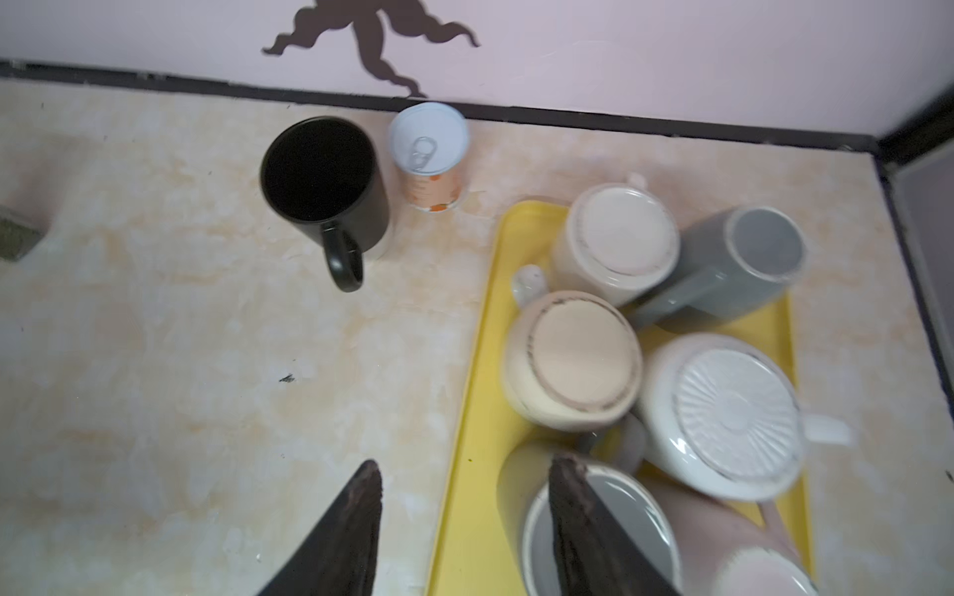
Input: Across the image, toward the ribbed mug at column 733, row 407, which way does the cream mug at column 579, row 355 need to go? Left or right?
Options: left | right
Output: right
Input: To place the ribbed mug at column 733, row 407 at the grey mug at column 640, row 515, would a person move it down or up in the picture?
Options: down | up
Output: down
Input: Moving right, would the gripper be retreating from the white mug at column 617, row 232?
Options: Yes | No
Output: No
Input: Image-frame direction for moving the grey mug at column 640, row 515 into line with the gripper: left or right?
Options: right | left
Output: left
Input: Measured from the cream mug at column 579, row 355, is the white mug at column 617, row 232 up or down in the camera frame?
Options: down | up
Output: up
